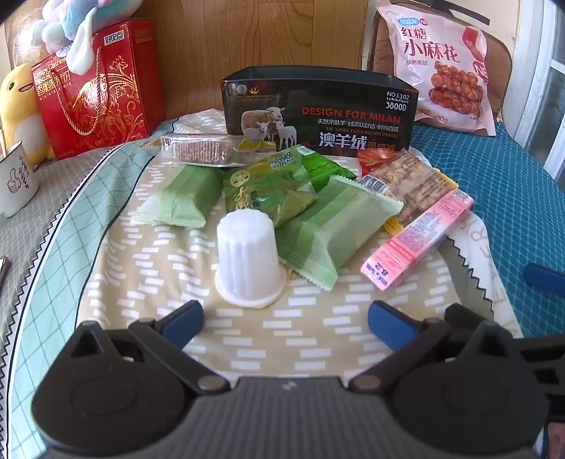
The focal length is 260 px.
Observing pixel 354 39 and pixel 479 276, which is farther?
pixel 354 39

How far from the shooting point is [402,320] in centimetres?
10.7

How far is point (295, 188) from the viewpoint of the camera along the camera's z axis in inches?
7.29

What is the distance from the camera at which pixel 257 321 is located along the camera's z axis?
0.15m

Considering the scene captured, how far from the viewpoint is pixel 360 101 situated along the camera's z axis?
22.9 cm

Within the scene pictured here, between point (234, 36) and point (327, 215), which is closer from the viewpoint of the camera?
point (327, 215)

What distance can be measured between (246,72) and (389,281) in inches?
12.64

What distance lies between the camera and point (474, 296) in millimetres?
146

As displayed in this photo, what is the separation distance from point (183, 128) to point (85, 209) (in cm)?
19.0

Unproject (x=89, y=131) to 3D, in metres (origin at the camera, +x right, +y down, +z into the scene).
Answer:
(-0.324, -0.180, 0.307)

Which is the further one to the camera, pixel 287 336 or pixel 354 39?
pixel 354 39

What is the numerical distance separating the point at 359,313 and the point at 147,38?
1.543 feet

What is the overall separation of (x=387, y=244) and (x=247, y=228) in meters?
0.09

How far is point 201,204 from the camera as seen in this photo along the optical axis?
0.627 ft

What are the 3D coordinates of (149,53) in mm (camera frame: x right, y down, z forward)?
(-226, -305, 296)

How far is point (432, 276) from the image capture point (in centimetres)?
16.4

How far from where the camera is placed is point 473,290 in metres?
0.15
